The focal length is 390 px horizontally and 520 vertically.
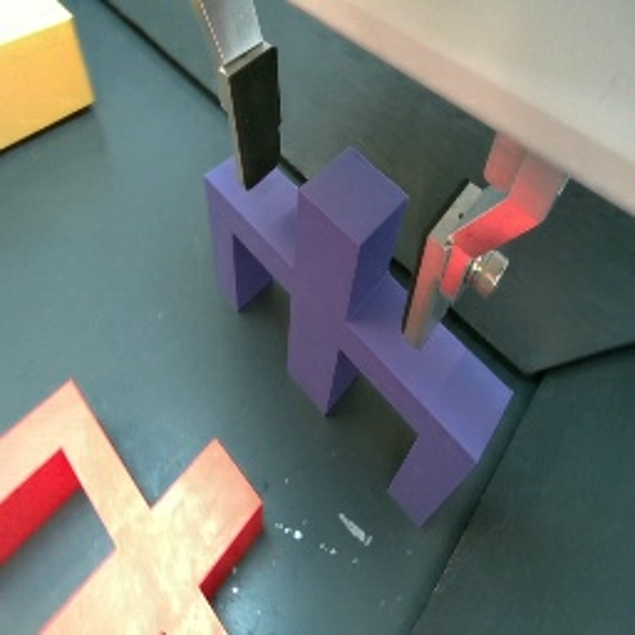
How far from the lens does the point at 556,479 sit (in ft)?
0.590

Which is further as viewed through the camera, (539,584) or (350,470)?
(350,470)

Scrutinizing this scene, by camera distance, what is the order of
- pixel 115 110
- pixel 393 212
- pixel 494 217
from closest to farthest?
pixel 494 217 < pixel 393 212 < pixel 115 110

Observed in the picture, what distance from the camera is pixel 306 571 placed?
177 mm

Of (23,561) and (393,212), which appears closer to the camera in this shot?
(393,212)

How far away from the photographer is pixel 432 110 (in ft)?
0.811

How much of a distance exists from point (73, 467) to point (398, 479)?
0.143 metres

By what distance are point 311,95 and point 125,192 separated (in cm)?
14.6

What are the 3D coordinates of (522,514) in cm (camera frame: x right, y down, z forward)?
(9.7, 6.8, 17.6)

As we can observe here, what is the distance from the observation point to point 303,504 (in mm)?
191

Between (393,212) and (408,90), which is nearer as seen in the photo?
(393,212)

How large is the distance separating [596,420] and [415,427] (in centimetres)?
10.7

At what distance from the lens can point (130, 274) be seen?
0.245 metres

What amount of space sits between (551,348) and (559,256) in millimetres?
40

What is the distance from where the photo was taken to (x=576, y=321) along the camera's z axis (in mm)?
216

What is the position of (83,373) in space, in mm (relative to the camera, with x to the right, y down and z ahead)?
(-125, 23, 211)

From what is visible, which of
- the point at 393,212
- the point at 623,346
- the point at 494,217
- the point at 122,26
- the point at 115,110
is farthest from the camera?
the point at 122,26

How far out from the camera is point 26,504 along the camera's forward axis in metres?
0.162

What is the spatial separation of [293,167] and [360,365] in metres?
0.179

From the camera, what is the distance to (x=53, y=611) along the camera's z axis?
0.161 meters

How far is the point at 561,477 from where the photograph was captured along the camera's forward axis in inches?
7.06

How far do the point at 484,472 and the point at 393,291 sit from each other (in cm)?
10.0

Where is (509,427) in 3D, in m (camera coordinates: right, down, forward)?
(0.115, 0.048, 0.222)
